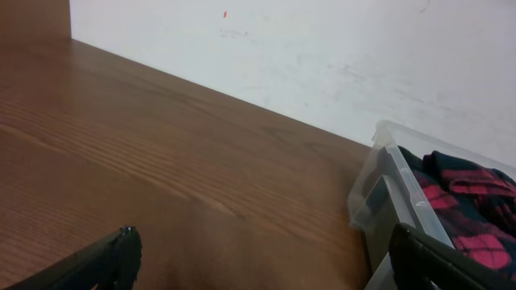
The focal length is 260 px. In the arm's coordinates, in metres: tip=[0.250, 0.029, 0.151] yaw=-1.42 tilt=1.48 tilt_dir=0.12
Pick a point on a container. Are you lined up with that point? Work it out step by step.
Container: pixel (373, 210)
Going straight down, the gripper lands: below the picture
Gap right in the picture ≈ 0.193 m
Gap up in the picture ≈ 0.178 m
Picture right, in the arm's axes = (cos(yaw), sin(yaw)) = (cos(-1.42), sin(-1.42)) = (0.150, -0.989)
Picture up, in the arm's axes = (-sin(yaw), cos(yaw)) = (0.989, 0.150)
Move = gap right × picture right + gap up × picture up = 0.193 × (0.150, -0.989) + 0.178 × (0.989, 0.150) = (0.205, -0.164) m
Goal = tip + move = (0.250, 0.029) + (0.205, -0.164) = (0.455, -0.135) m
Distance to move = √(0.205² + (-0.164)²) = 0.263 m
Lined up (within 0.02 m)? 0.263 ≥ 0.02, so no
